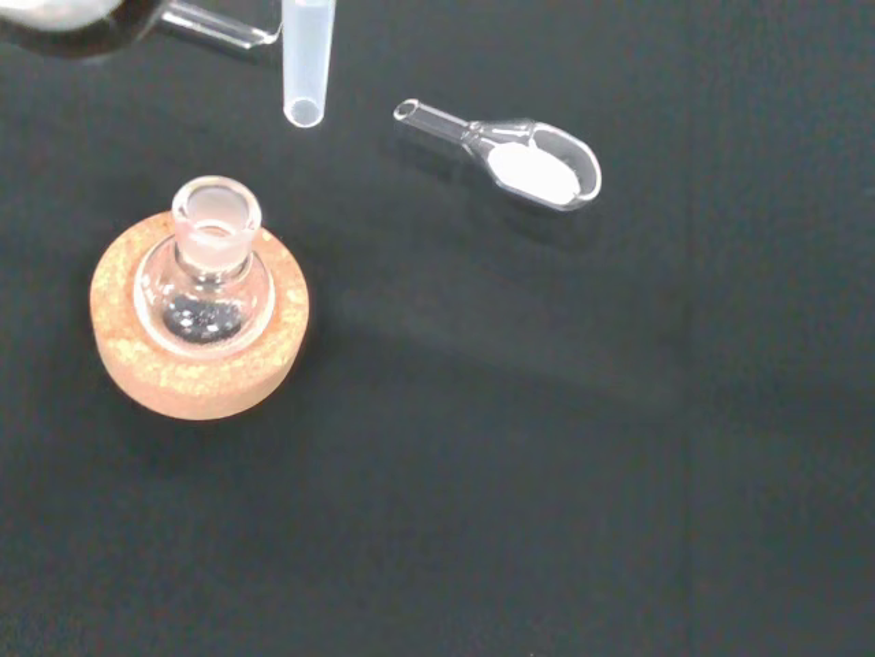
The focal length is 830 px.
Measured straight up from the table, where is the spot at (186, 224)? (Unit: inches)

3.6 inches

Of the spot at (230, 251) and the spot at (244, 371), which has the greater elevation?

The spot at (230, 251)

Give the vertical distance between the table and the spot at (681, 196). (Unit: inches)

0.0 inches

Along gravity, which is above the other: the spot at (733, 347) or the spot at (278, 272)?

The spot at (278, 272)

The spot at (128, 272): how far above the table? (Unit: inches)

1.3 inches

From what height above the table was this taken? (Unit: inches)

12.9 inches

